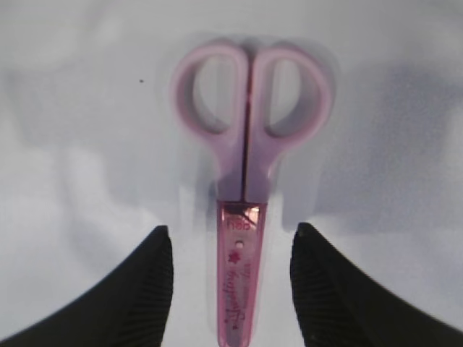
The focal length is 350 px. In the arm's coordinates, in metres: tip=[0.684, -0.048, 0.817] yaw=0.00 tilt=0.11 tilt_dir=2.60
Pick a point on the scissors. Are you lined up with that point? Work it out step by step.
Scissors: at (245, 217)
Going straight down, the gripper lands at: (231, 218)
Error right in the image ≈ 0.005 m
Error up in the image ≈ 0.001 m
Image right, in the arm's axes = (cos(yaw), sin(yaw)) = (cos(0.00), sin(0.00)) = (1.000, 0.000)
Image up, in the arm's axes = (-sin(yaw), cos(yaw)) = (0.000, 1.000)
Move = error right · image right + error up · image up = 0.005 · (1.000, 0.000) + 0.001 · (0.000, 1.000) = (0.005, 0.001) m
Target = tip + move = (0.684, -0.048) + (0.005, 0.001) = (0.689, -0.047) m
Distance to move = √(0.005² + 0.001²) = 0.005 m
Lined up (within 0.02 m)? 0.005 < 0.02, so yes
